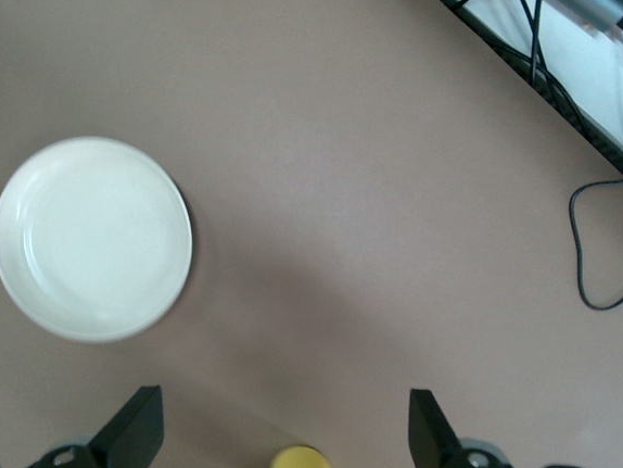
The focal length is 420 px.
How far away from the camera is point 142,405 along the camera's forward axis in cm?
13.2

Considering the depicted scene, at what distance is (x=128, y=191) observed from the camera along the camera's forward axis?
431 mm

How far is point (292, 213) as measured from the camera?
437 millimetres

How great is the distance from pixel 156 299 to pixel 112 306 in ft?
0.167

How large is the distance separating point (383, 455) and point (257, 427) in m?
0.138

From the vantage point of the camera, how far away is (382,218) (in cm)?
43.6

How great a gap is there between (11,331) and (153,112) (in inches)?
10.95

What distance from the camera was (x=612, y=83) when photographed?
0.430 meters

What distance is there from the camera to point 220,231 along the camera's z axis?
0.438m

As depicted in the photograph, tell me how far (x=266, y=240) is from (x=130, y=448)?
0.320 m

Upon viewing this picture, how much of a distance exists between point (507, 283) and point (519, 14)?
0.911 feet

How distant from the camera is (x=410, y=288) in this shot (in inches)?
17.17

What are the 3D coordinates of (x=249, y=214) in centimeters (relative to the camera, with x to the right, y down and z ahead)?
(-6.5, -2.0, 43.8)

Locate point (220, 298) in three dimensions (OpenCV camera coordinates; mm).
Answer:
(-95, 67, 439)

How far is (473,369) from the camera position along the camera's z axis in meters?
0.436

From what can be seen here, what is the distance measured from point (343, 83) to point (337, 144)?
6.4 cm

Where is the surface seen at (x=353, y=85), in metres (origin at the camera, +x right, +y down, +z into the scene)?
(0.043, -0.152, 0.434)

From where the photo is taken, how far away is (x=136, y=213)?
0.433 meters
